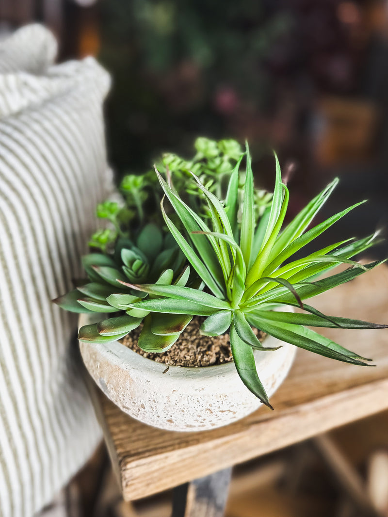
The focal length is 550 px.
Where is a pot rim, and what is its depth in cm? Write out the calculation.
Position in the image: (173, 367)
Edge pixels: (85, 343), (289, 344)
Size in the image = √((289 - 85)² + (344 - 343)²) = 204 px
Actual size ≈ 14.5 cm
Distance from the camera = focal length × actual size / size in the image = 550 × 14.5 / 204 = 39.1 cm
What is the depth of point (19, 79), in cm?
49.1
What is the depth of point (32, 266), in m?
0.442
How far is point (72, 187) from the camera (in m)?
0.493
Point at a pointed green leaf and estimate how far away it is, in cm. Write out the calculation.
Position in the image: (247, 212)
Edge pixels: (246, 266), (247, 143)
Size in the image = √((247 - 246)² + (266 - 143)²) = 123 px
Actual size ≈ 8.7 cm
Distance from the camera = focal length × actual size / size in the image = 550 × 8.7 / 123 = 38.9 cm
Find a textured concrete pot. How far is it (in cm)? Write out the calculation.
Position in the image: (180, 385)
Edge pixels: (90, 374), (273, 391)
Size in the image = √((273 - 90)² + (391 - 374)²) = 184 px
Actual size ≈ 12.8 cm
Distance from the camera = focal length × actual size / size in the image = 550 × 12.8 / 184 = 38.3 cm
